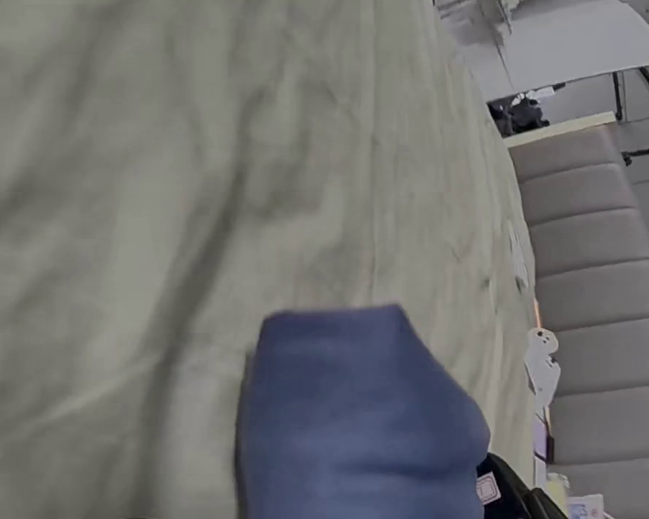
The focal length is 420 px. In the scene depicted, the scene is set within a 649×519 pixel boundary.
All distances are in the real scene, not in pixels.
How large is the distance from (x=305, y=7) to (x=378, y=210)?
13.9 cm

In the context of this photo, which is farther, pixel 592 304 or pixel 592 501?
pixel 592 304

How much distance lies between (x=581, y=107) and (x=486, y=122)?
31.786 ft

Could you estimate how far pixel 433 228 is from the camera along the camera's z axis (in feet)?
1.123

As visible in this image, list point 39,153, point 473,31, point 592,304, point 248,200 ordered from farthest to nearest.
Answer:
point 473,31
point 592,304
point 248,200
point 39,153

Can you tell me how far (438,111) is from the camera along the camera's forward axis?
0.487 meters

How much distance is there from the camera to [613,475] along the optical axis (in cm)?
67.8

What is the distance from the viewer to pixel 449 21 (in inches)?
140.62

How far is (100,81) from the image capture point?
106mm

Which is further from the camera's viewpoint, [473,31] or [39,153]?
[473,31]

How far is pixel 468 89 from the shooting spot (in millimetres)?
825

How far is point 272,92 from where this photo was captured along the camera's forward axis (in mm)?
181

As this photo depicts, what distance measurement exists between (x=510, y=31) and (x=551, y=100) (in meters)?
6.731

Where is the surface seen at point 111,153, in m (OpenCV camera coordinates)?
(-0.059, -0.031, 0.106)

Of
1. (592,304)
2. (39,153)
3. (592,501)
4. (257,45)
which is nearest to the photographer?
(39,153)

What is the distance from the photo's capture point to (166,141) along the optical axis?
0.124m

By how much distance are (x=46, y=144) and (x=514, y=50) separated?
3.534 m

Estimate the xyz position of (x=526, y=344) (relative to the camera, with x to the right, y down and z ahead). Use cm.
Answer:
(38.7, 15.4, 72.4)

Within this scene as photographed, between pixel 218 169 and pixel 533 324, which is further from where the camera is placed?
pixel 533 324

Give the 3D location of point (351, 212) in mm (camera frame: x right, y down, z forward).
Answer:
(14, -25, 219)

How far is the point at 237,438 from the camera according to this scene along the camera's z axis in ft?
0.388

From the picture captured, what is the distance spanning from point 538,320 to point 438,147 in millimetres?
677

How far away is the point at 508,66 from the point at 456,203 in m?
2.951
